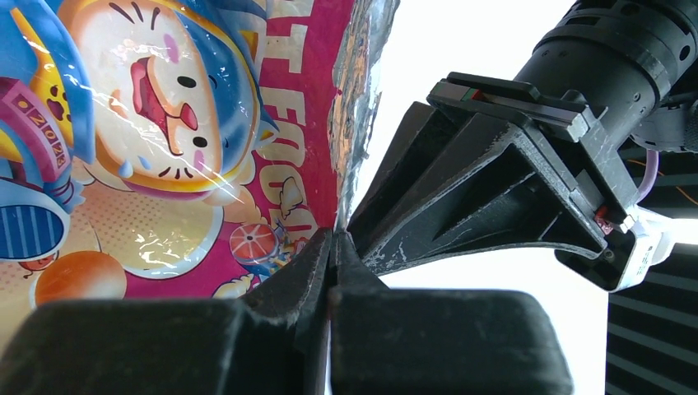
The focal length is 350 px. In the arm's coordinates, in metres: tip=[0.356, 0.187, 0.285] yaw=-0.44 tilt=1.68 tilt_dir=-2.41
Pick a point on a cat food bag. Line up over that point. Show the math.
Cat food bag: pixel (188, 106)
Where the gripper would land: (116, 229)
Gap right in the picture: about 0.007 m
Gap up in the picture: about -0.050 m (measured parallel to the ground, though from here the point appears above the landing spot)
Picture right, in the arm's axes = (cos(yaw), sin(yaw)) = (cos(-0.44), sin(-0.44)) = (0.905, -0.426)
Picture up, in the arm's axes = (-sin(yaw), cos(yaw)) = (0.426, 0.905)
Move = gap right * picture right + gap up * picture up = 0.007 * (0.905, -0.426) + (-0.050) * (0.426, 0.905) = (-0.015, -0.048) m
Goal = tip + move = (0.356, 0.187) + (-0.015, -0.048) = (0.341, 0.139) m
Distance to move = sqrt((-0.015)^2 + (-0.048)^2) = 0.050 m
Lined up already (within 0.02 m)? 0.050 >= 0.02, so no
